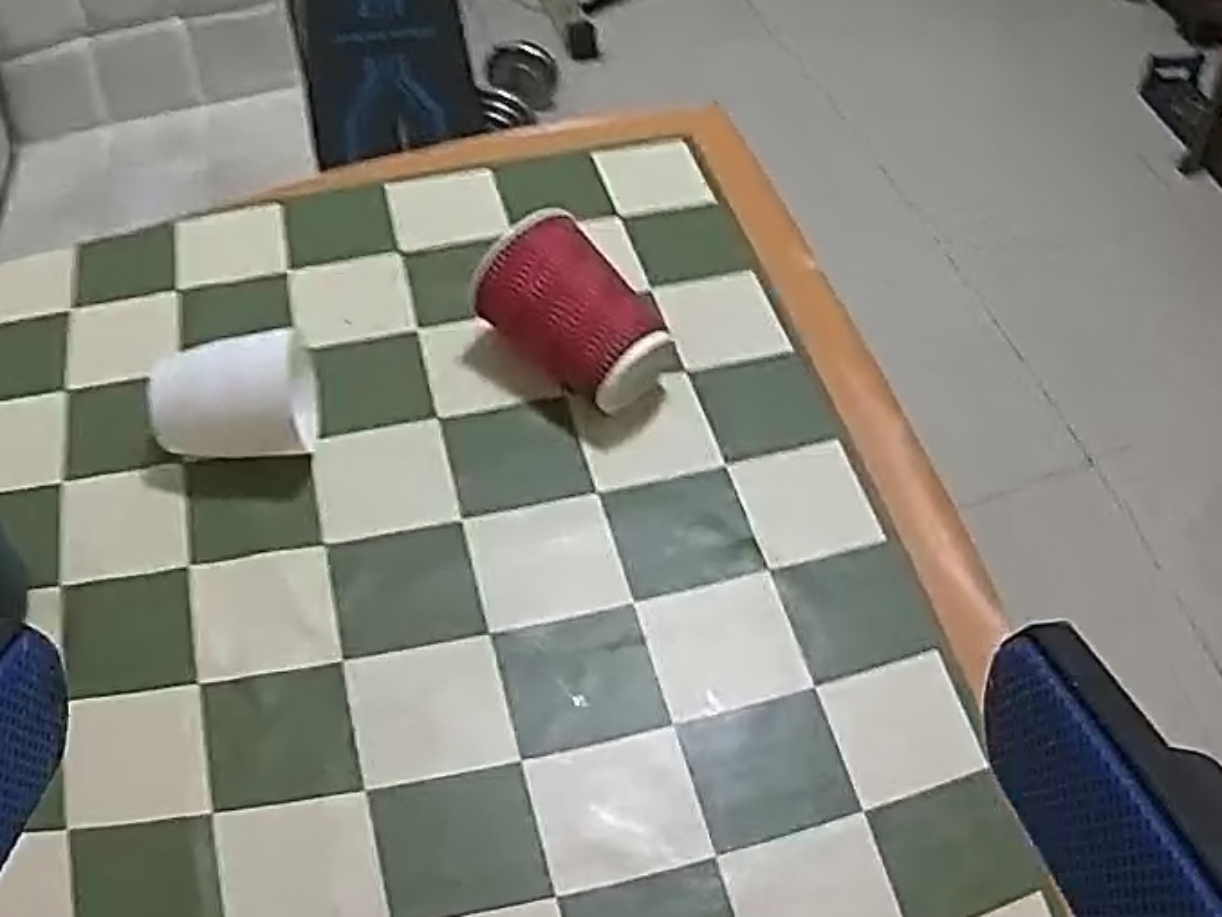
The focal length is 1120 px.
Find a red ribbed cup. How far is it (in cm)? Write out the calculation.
Location: (547, 286)
Edges: (502, 241), (643, 392)
Apparent size = √((643 − 502)² + (392 − 241)²) = 207 px
Actual size ≈ 12.0 cm
Distance from the camera = focal length × actual size / apparent size = 1120 × 12.0 / 207 = 64.9 cm
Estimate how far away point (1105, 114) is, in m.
2.08
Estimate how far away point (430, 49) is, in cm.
187.3
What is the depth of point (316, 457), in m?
0.64
